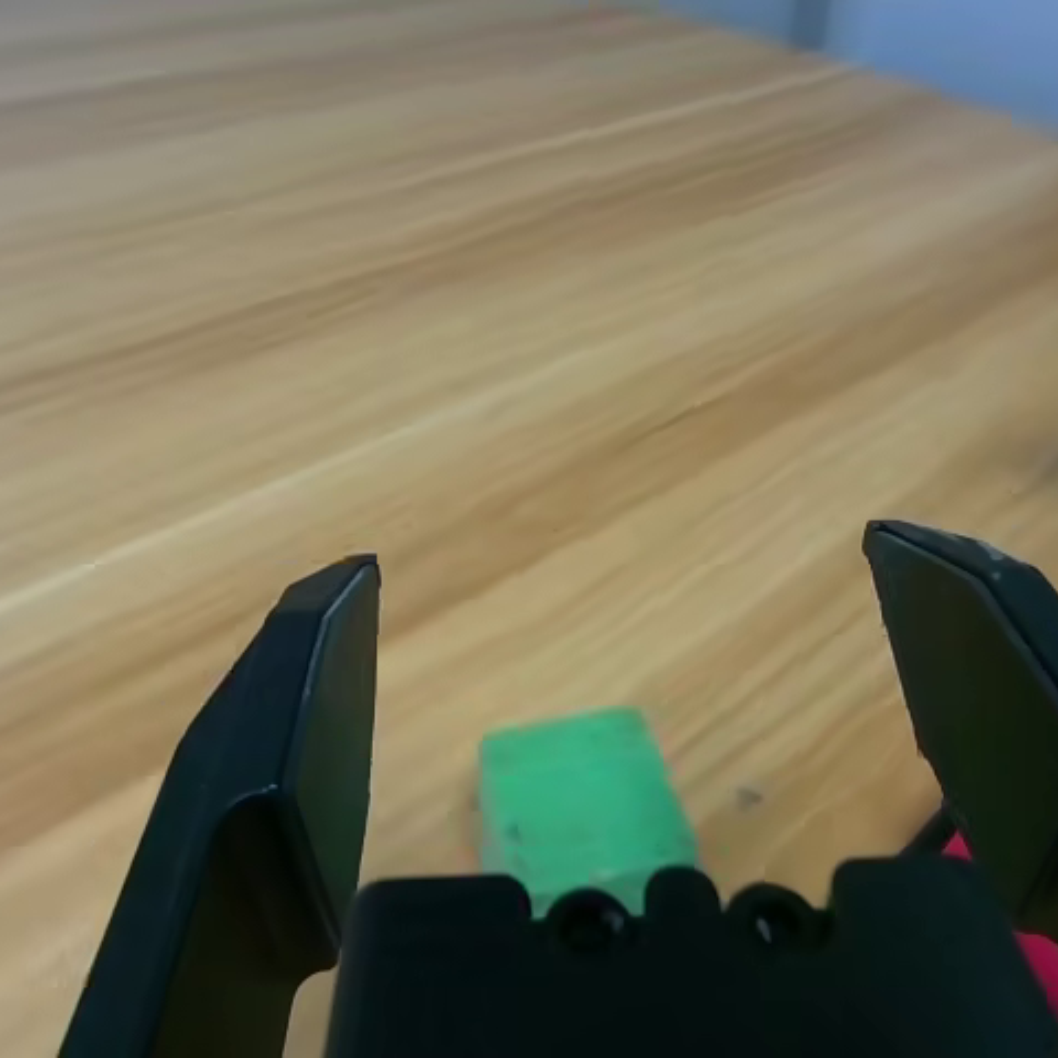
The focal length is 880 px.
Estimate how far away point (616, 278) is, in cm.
42.6
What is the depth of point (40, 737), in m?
0.23
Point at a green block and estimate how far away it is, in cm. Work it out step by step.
Location: (578, 810)
Opposite edges: (482, 837), (676, 799)
Size in pixels = sqrt((676 - 482)**2 + (837 - 799)**2) = 198 px
True size ~ 4.3 cm
Depth = focal length * true size / size in pixels = 880 * 4.3 / 198 = 19.1 cm
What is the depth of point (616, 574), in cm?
28.7
